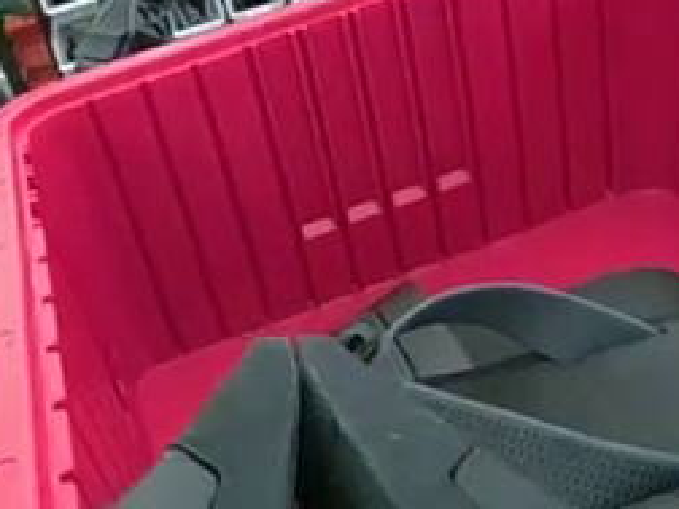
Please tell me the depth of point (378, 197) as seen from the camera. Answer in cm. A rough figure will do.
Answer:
Looks like 58 cm.
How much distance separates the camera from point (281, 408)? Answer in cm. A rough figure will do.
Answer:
Somewhere near 8 cm.
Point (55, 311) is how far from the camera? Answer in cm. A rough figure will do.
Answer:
31 cm or so.
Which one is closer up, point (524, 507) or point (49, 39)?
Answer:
Point (524, 507).
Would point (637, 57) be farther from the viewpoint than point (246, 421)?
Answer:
yes
